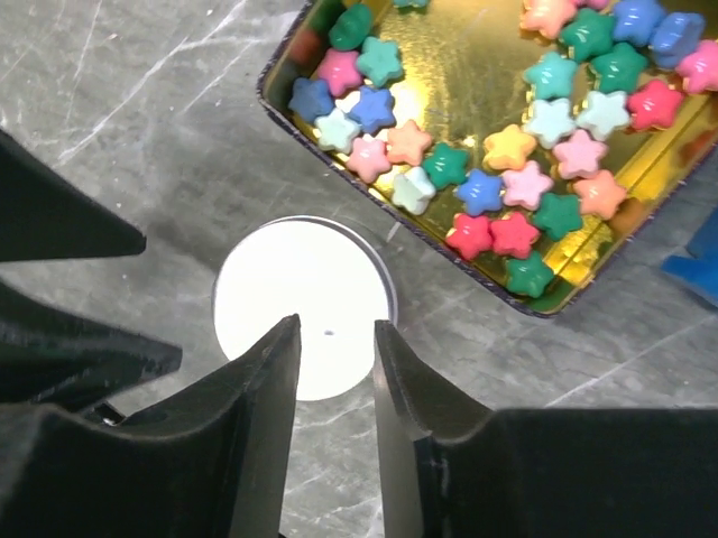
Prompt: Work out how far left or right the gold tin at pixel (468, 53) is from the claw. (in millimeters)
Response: 64 to the right

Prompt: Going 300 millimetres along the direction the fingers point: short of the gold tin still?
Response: no

